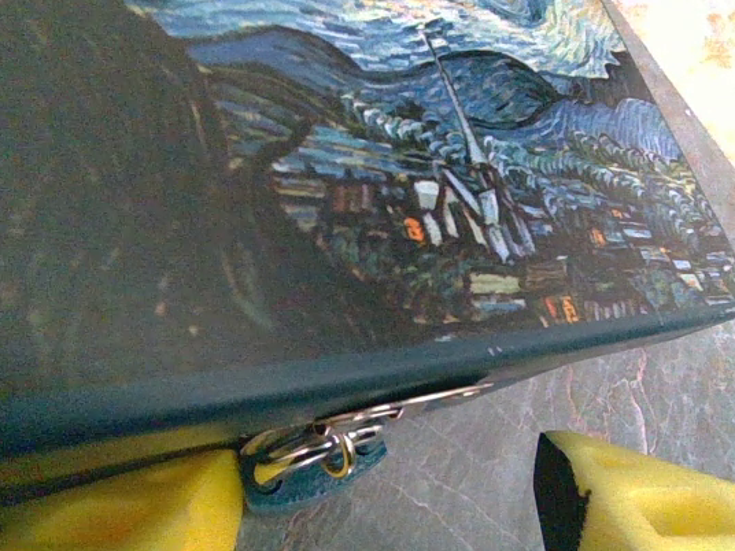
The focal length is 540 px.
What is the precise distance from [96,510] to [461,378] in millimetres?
46

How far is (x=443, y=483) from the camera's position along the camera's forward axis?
136 mm

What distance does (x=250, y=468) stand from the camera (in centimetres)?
8.4

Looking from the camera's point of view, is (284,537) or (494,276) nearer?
(494,276)

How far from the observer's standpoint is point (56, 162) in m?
0.04

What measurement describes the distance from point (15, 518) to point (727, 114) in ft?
1.89

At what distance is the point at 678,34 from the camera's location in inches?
18.54

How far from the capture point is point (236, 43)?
0.191ft

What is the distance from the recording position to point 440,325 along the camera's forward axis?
2.26 inches

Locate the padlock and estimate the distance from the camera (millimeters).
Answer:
(401, 165), 64 millimeters

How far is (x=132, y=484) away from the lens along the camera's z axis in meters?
0.07

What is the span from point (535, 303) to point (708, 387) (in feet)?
0.72

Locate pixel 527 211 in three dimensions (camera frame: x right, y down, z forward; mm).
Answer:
(22, -9, 73)

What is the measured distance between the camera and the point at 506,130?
0.257ft

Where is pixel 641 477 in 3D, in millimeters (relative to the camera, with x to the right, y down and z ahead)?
(35, 26, 68)

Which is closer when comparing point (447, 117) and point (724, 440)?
point (447, 117)

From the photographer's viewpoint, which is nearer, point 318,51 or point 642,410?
point 318,51

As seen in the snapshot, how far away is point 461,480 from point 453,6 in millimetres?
111
